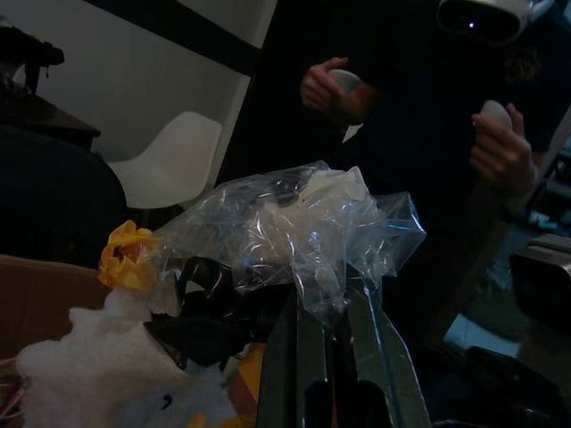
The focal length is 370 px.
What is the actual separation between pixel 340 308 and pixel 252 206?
4.9cm

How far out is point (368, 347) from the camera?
0.07m

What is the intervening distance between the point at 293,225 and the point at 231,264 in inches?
0.95

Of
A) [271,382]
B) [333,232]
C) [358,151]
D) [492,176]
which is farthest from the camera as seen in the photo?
[358,151]

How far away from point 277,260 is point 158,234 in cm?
6.2

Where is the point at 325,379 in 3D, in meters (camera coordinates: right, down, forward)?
(0.007, 0.031, 0.069)

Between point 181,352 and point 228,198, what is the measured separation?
0.06 m

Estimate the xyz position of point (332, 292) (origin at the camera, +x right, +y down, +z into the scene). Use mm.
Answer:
(10, 18, 86)

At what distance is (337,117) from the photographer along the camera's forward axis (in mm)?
848

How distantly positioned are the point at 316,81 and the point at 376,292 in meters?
0.74

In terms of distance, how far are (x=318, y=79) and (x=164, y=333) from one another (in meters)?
0.72

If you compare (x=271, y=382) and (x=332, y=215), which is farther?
(x=332, y=215)

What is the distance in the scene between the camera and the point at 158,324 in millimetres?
121

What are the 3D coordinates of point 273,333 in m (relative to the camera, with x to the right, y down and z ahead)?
(-0.004, 0.026, 0.079)

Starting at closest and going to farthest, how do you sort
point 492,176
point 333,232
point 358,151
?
point 333,232, point 492,176, point 358,151

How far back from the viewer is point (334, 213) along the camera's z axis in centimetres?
10.4

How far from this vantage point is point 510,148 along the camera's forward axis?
1.852 ft

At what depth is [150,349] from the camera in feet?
0.41

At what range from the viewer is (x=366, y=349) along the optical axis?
73mm

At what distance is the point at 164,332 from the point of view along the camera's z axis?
121mm

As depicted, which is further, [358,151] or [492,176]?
[358,151]

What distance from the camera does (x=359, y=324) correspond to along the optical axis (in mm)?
79

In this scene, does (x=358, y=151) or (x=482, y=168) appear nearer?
(x=482, y=168)
